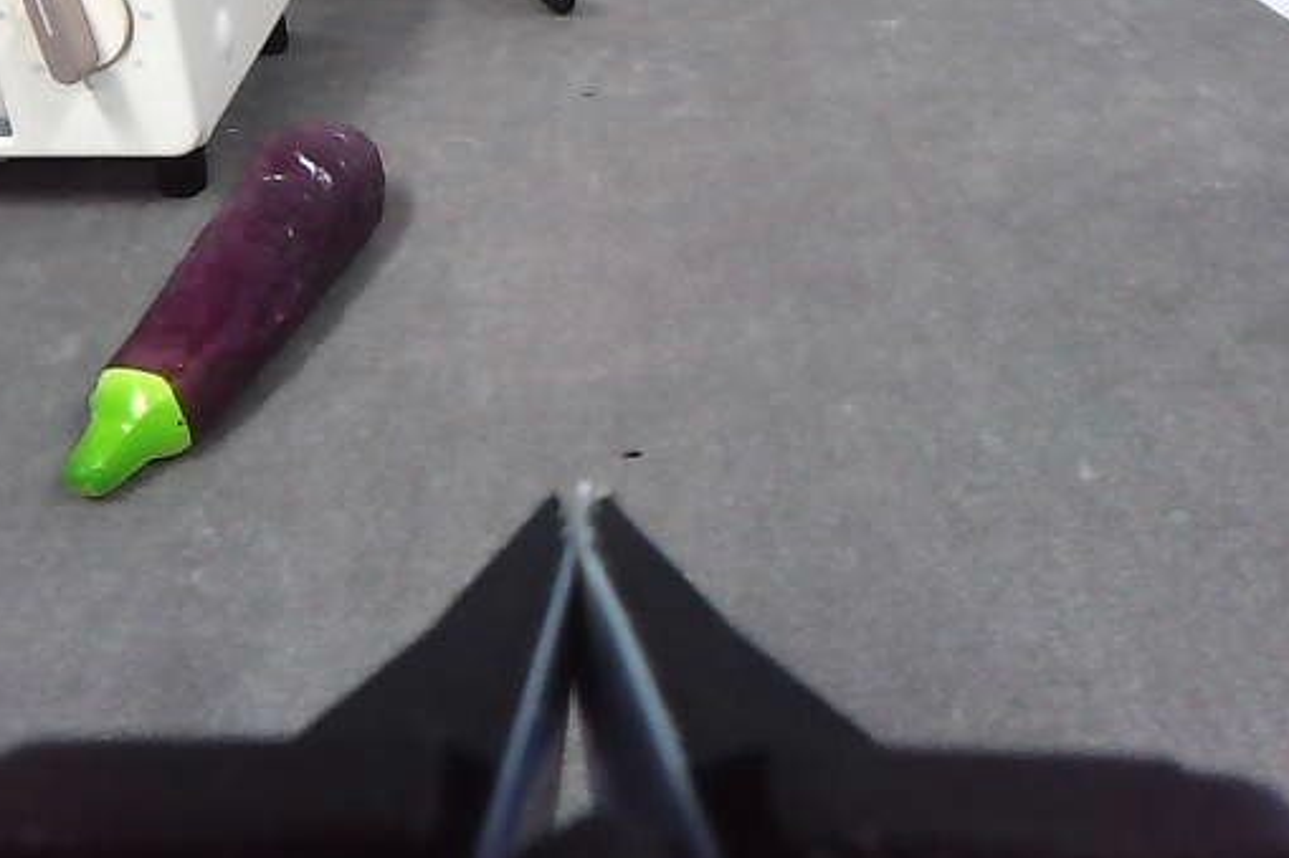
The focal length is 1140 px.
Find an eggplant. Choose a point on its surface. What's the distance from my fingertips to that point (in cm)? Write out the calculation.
Where the fingertips would meet: pixel (586, 520), depth ~ 13.4 cm
Eggplant: pixel (239, 297), depth ~ 32.8 cm
Ahead = object depth - fingertip depth = 32.8 - 13.4 = 19.4 cm
Right of the fingertips ~ -10.0 cm
Down from the fingertips ~ -2.7 cm
Total distance = sqrt(ahead**2 + right**2 + down**2) = sqrt(19.4**2 + (-10.0)**2 + (-2.7)**2) = 22.0 cm
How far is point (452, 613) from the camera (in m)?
0.098
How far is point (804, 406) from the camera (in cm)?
33.5
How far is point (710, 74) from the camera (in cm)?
54.0
